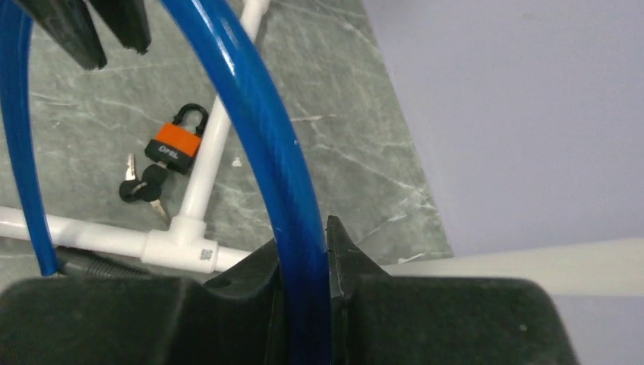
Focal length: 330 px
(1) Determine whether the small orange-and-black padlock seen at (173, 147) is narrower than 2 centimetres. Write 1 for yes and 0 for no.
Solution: 0
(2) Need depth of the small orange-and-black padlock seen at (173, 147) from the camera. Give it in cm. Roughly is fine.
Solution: Approximately 35 centimetres.
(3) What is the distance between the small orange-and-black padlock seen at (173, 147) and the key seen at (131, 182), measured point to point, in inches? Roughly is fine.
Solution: Approximately 2 inches.
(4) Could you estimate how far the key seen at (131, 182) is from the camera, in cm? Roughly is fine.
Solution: Approximately 34 centimetres.
